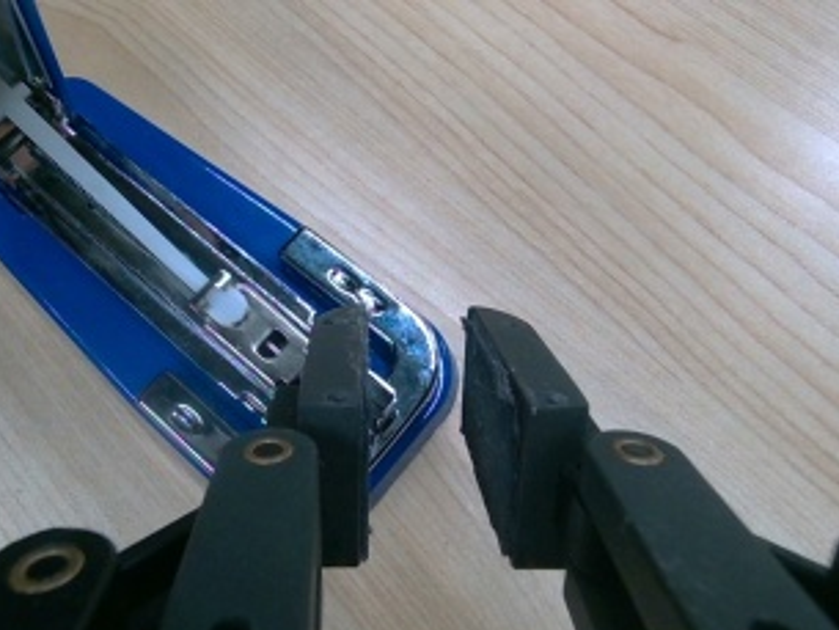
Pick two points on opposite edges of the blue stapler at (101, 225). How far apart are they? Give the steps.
Physical size ~ 5.0 cm
Edge pixels: (41, 300), (171, 140)
Size in pixels = sqrt((171 - 41)**2 + (300 - 140)**2) = 206 px
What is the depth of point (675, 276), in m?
0.150
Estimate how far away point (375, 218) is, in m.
0.156
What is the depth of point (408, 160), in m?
0.162
